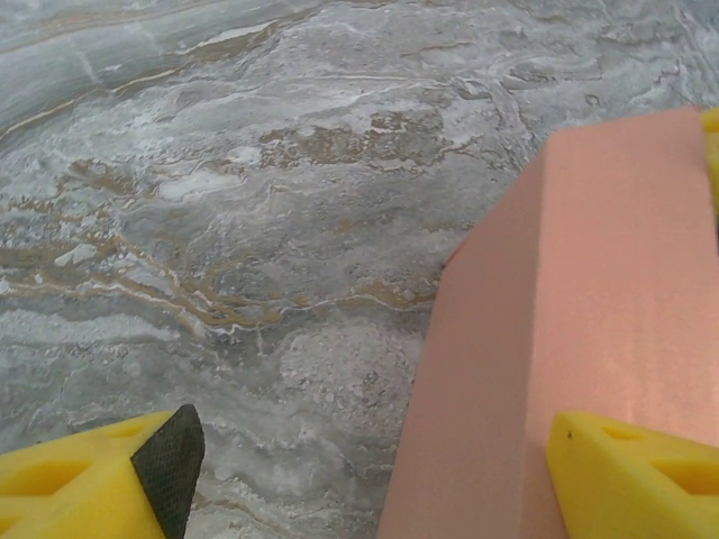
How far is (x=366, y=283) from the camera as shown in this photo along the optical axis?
221 mm

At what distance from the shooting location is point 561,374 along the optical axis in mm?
102

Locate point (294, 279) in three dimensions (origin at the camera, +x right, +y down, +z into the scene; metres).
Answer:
(-0.034, 0.004, 0.212)

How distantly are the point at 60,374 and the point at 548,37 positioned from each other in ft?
1.320

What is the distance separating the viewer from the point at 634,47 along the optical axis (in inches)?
15.15

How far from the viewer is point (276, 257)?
21.5 cm

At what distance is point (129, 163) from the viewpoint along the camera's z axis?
21.7 centimetres

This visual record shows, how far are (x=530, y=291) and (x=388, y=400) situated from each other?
102 millimetres

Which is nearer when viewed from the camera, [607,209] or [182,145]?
[607,209]

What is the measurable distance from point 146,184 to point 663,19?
48.8 centimetres

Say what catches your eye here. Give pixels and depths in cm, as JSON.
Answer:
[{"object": "box", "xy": [584, 337], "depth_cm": 10.6}]

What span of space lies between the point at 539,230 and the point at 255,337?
0.419 ft

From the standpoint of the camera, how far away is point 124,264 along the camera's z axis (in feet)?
0.640

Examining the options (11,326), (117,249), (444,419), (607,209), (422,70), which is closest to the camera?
(607,209)

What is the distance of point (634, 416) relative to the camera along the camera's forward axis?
96mm

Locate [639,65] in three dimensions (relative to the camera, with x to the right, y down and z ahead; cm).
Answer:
(23.7, -17.6, 37.5)

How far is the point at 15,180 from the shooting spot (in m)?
0.199

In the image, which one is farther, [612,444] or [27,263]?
[27,263]
